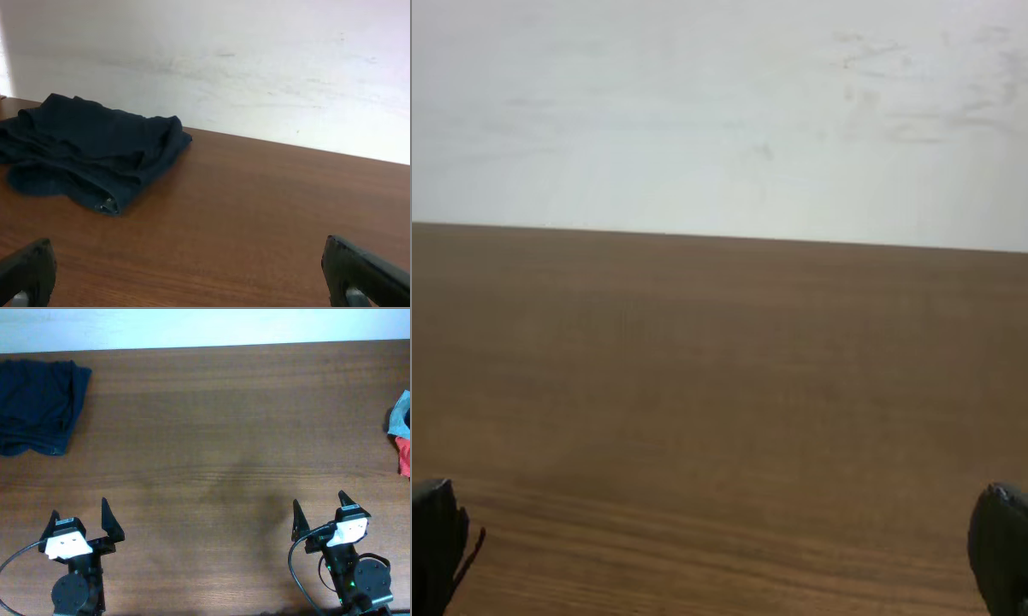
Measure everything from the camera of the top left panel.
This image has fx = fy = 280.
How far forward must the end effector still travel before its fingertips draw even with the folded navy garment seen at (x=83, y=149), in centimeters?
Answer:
approx. 29.7 centimeters
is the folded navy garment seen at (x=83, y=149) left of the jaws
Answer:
yes
